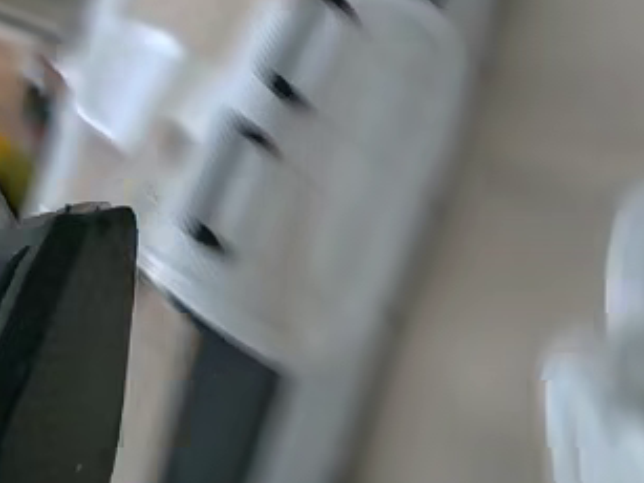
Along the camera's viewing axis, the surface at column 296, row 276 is 0.217 metres out.
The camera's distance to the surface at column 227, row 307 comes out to 0.205 metres.
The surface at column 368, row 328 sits 0.230 metres from the camera.
